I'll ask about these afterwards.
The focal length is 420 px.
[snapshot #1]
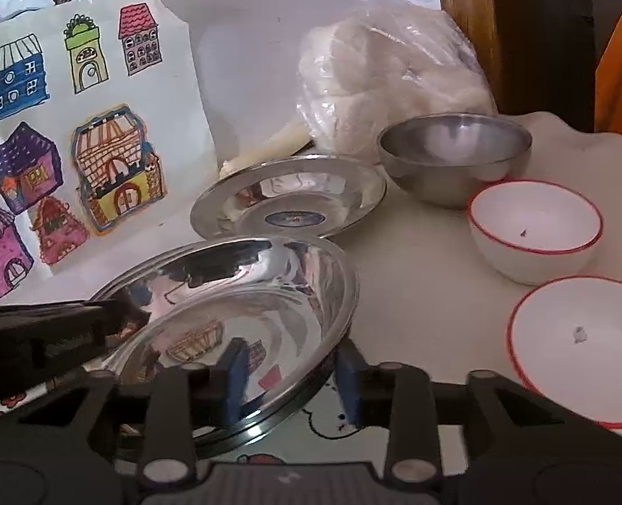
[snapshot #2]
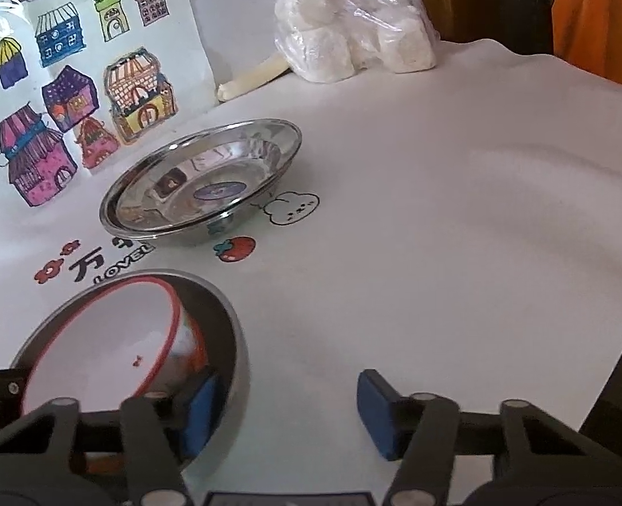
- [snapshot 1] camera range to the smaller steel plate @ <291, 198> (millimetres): 375
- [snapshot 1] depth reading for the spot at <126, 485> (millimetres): 50
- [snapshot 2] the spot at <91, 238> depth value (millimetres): 342
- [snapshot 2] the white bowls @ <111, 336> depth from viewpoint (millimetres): 163
